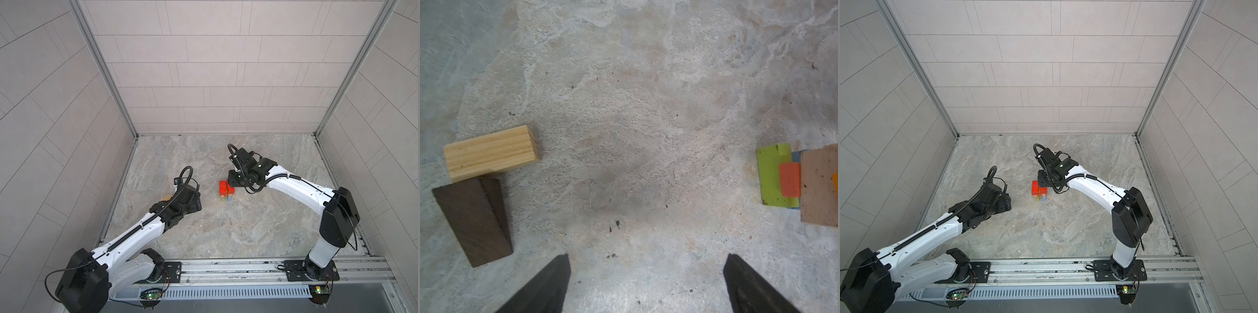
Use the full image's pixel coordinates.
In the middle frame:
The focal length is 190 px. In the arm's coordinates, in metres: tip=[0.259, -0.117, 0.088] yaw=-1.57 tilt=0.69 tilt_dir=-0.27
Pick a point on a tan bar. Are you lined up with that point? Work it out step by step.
Tan bar: at (818, 187)
Where the gripper would land, going straight down: (626, 233)
Error right in the image ≈ 0.150 m
Error up in the image ≈ 0.038 m
Image right, in the arm's axes = (cos(yaw), sin(yaw)) = (cos(-1.57), sin(-1.57)) = (0.001, -1.000)
Image up, in the arm's axes = (-sin(yaw), cos(yaw)) = (1.000, 0.001)
Move = error right · image right + error up · image up = 0.150 · (0.001, -1.000) + 0.038 · (1.000, 0.001) = (0.038, -0.150) m
Goal = tip + move = (0.259, -0.117) + (0.038, -0.150) = (0.297, -0.267) m
Length of the move = √(0.038² + (-0.150)²) = 0.155 m
Lined up (within 0.02 m)? 0.155 ≥ 0.02, so no
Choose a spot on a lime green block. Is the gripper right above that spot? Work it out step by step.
Lime green block: at (770, 178)
Where the gripper would land, going straight down: (626, 233)
Error right in the image ≈ 0.150 m
Error up in the image ≈ 0.048 m
Image right, in the arm's axes = (cos(yaw), sin(yaw)) = (cos(-1.57), sin(-1.57)) = (0.001, -1.000)
Image up, in the arm's axes = (-sin(yaw), cos(yaw)) = (1.000, 0.001)
Move = error right · image right + error up · image up = 0.150 · (0.001, -1.000) + 0.048 · (1.000, 0.001) = (0.048, -0.150) m
Goal = tip + move = (0.259, -0.117) + (0.048, -0.150) = (0.307, -0.267) m
Length of the move = √(0.048² + (-0.150)²) = 0.157 m
Lined up (within 0.02 m)? 0.157 ≥ 0.02, so no
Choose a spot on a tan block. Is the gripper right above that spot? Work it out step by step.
Tan block: at (491, 152)
Where the gripper would land, going straight down: (626, 233)
Error right in the image ≈ -0.111 m
Error up in the image ≈ 0.065 m
Image right, in the arm's axes = (cos(yaw), sin(yaw)) = (cos(-1.57), sin(-1.57)) = (0.001, -1.000)
Image up, in the arm's axes = (-sin(yaw), cos(yaw)) = (1.000, 0.001)
Move = error right · image right + error up · image up = -0.111 · (0.001, -1.000) + 0.065 · (1.000, 0.001) = (0.065, 0.111) m
Goal = tip + move = (0.259, -0.117) + (0.065, 0.111) = (0.324, -0.006) m
Length of the move = √(0.065² + 0.111²) = 0.129 m
Lined up (within 0.02 m)? 0.129 ≥ 0.02, so no
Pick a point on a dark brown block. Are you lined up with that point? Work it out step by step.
Dark brown block: at (475, 222)
Where the gripper would land, going straight down: (626, 233)
Error right in the image ≈ -0.115 m
Error up in the image ≈ 0.015 m
Image right, in the arm's axes = (cos(yaw), sin(yaw)) = (cos(-1.57), sin(-1.57)) = (0.001, -1.000)
Image up, in the arm's axes = (-sin(yaw), cos(yaw)) = (1.000, 0.001)
Move = error right · image right + error up · image up = -0.115 · (0.001, -1.000) + 0.015 · (1.000, 0.001) = (0.015, 0.115) m
Goal = tip + move = (0.259, -0.117) + (0.015, 0.115) = (0.274, -0.002) m
Length of the move = √(0.015² + 0.115²) = 0.116 m
Lined up (within 0.02 m)? 0.116 ≥ 0.02, so no
